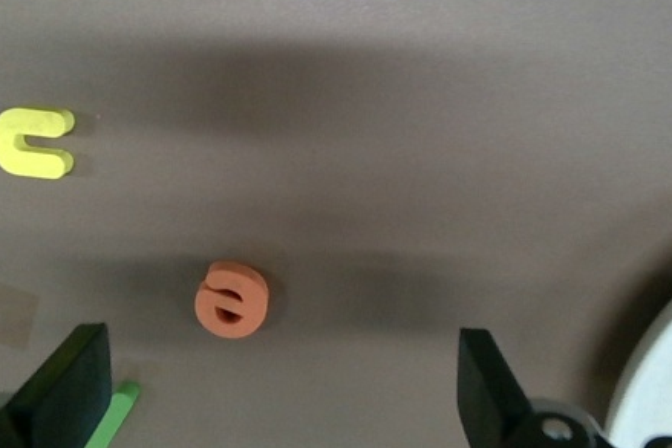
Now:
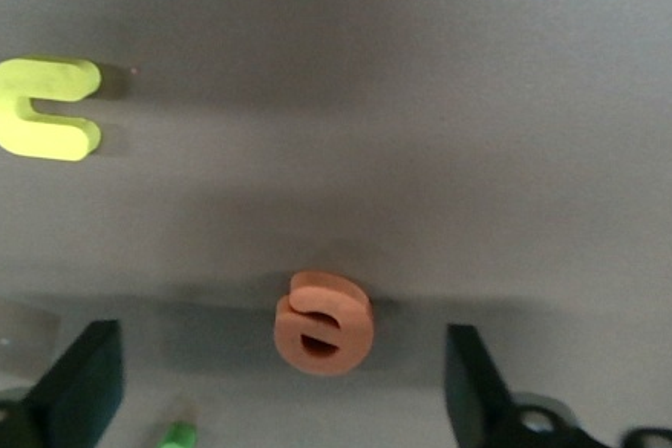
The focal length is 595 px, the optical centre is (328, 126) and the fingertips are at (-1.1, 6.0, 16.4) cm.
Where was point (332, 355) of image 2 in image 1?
[237, 322]
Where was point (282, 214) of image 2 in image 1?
[203, 218]
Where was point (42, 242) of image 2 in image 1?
[27, 239]
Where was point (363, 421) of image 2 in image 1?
[264, 374]
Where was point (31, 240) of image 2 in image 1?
[20, 238]
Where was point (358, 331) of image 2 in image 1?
[256, 303]
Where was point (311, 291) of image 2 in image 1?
[222, 274]
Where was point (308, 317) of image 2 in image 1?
[219, 293]
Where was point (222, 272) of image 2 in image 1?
[159, 260]
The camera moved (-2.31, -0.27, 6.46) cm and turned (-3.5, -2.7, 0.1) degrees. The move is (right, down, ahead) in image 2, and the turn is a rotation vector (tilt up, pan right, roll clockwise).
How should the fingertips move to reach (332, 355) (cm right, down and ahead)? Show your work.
Match in image 1: (237, 322)
Lens distortion: small
With the camera's turn undone = (237, 322) rotated by (3.5, 2.7, -0.1) degrees = (267, 282)
Parallax in y = 282 − 355 = -73 px
Pixels from centre = 282 − 126 = 156 px
Depth = (focal length × move down − pixels from centre × move ahead) ÷ parallax = (595 × (-0.27) − 156 × 6.46) ÷ (-73) = (-160.65 − 1007.76) ÷ (-73) = -1168.41 ÷ (-73) = 16.0 cm
Right of the camera = (x − centre x) × depth ÷ focal length = (332 − 328) × 16.0 ÷ 595 = 0.1 cm
Down from the camera = (y − centre y) × depth ÷ focal length = (355 − 126) × 16.0 ÷ 595 = 6.2 cm
From the fingertips = (right, down, depth) − fingertips = (0.1, 6.2, 16.0) − (-1.1, 6.0, 16.4) = (1.2, 0.2, -0.4) cm
If I closed now, would that point be between the fingertips? yes
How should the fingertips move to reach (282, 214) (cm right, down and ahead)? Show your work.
Match in image 1: (203, 218)
Lens distortion: small
With the camera's turn undone = (203, 218) rotated by (3.5, 2.7, -0.1) degrees = (233, 181)
Parallax in x = 233 − 282 = -49 px
Pixels from centre = 233 − 328 = -95 px
Depth = (focal length × move right − pixels from centre × move ahead) ÷ parallax = (595 × (-2.31) − (-95) × 6.46) ÷ (-49) = (-1374.45 − (-613.7)) ÷ (-49) = -760.75 ÷ (-49) = 15.5 cm
Right of the camera = (x − centre x) × depth ÷ focal length = (282 − 328) × 15.5 ÷ 595 = -1.2 cm
Down from the camera = (y − centre y) × depth ÷ focal length = (214 − 126) × 15.5 ÷ 595 = 2.3 cm
From the fingertips = (right, down, depth) − fingertips = (-1.2, 2.3, 15.5) − (-1.1, 6.0, 16.4) = (-0.1, -3.7, -0.9) cm
If I closed now, would that point be between the fingertips? no
